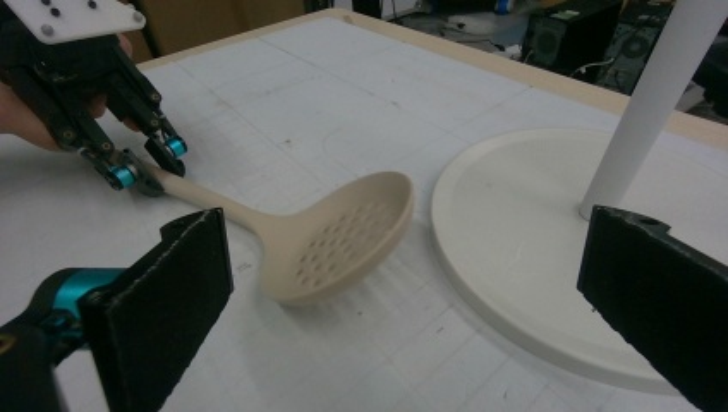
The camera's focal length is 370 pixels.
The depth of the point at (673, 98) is 6.8 in.
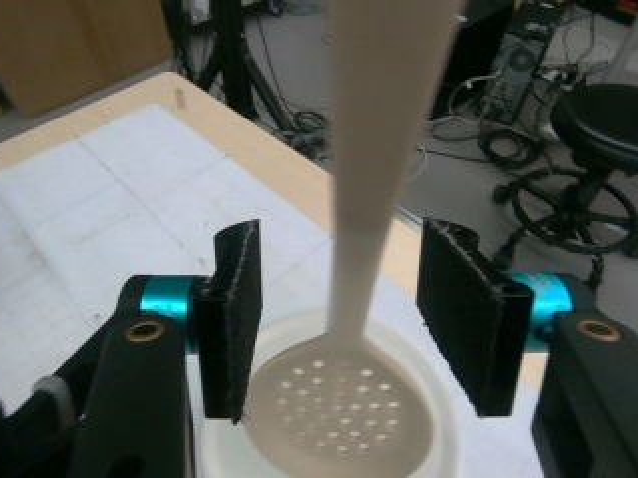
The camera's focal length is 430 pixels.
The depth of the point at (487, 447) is 13.9 in.
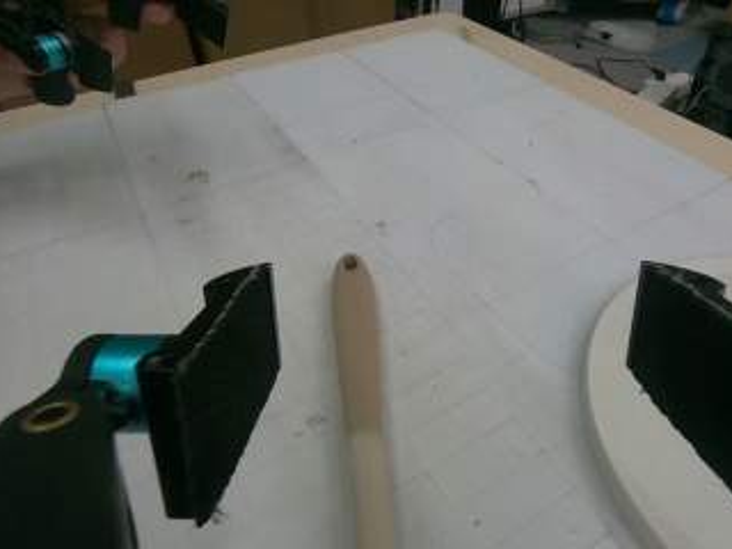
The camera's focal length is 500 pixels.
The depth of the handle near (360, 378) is 9.2 in.
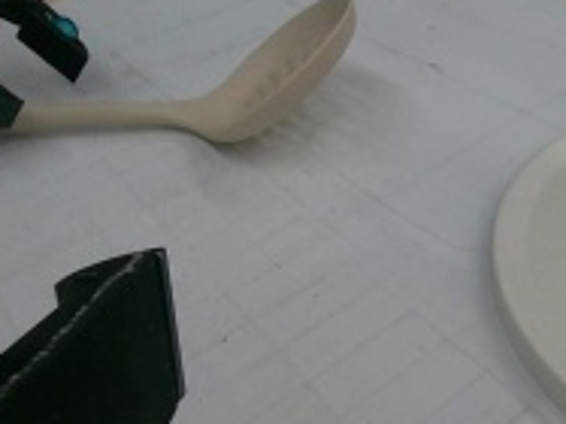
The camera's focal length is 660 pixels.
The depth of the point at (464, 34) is 16.4 in.
